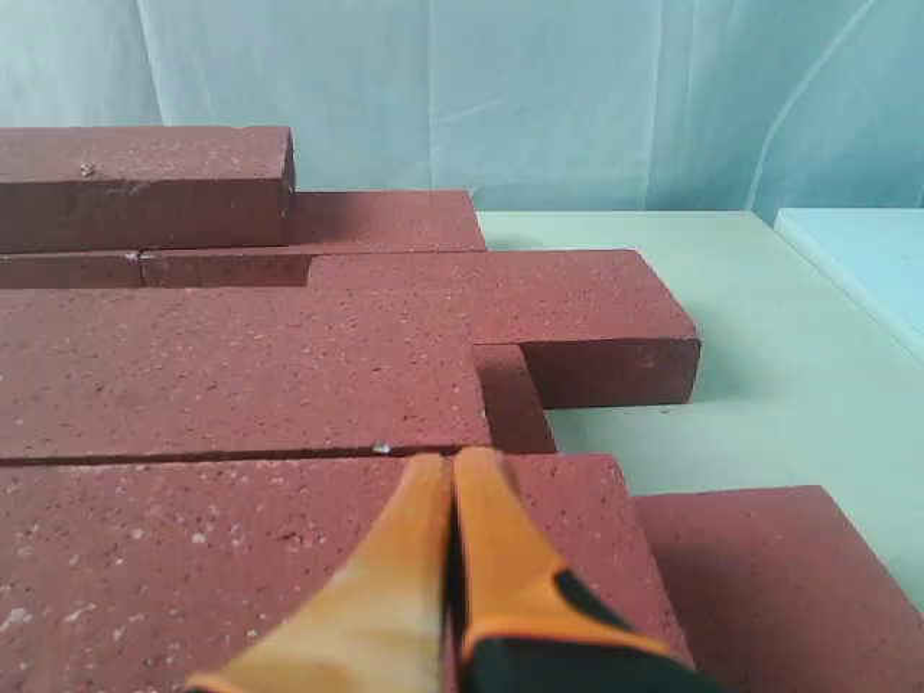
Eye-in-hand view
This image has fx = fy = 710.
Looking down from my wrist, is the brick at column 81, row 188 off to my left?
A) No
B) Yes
B)
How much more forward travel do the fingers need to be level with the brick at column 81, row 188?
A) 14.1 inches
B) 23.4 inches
A)
